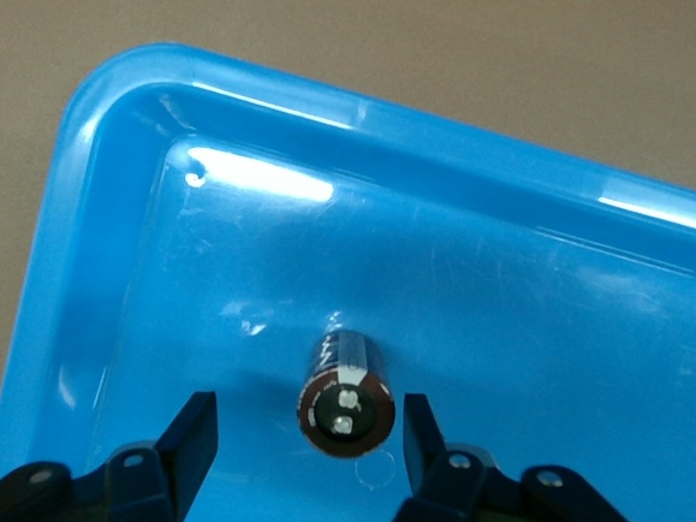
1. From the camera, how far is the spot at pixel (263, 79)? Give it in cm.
14.0 centimeters
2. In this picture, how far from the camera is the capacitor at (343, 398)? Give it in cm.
14.4 centimeters
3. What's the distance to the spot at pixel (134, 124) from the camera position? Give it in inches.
5.9 inches
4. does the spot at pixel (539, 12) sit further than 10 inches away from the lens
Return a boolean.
False
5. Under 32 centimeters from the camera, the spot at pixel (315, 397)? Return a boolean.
True
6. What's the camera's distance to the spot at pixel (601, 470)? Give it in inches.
7.4 inches
